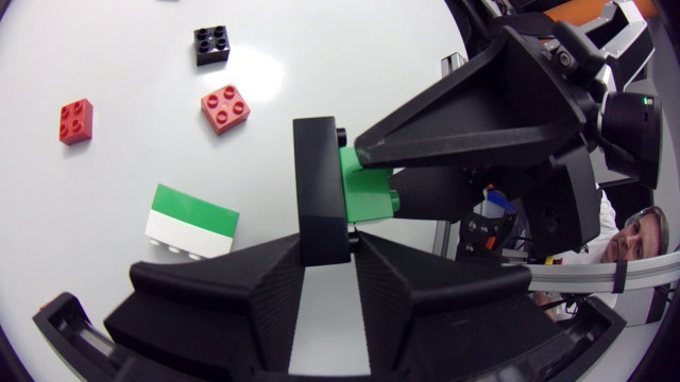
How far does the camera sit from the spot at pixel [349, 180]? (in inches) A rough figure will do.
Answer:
4 inches
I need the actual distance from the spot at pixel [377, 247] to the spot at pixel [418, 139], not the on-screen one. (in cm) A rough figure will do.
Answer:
4 centimeters
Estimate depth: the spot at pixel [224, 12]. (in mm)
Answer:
201 millimeters
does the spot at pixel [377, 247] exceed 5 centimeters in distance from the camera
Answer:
Yes
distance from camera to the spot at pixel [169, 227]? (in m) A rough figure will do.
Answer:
0.13 meters
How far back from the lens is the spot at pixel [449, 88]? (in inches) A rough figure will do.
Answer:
3 inches
